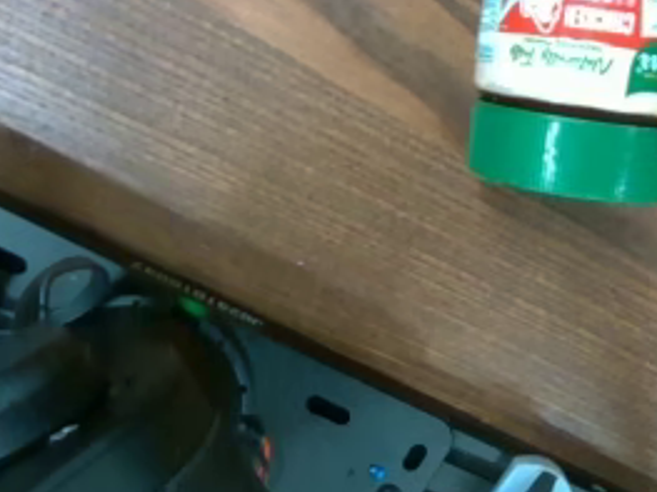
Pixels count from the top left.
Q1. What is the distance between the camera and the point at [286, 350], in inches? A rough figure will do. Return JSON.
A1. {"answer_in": 10}

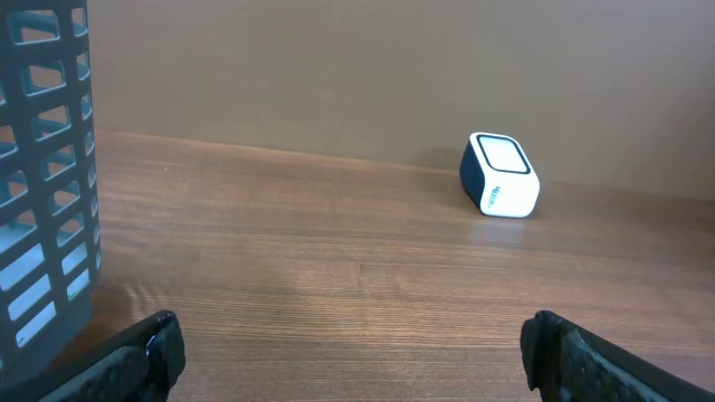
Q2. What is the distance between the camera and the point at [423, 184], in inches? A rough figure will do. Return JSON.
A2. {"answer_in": 23}

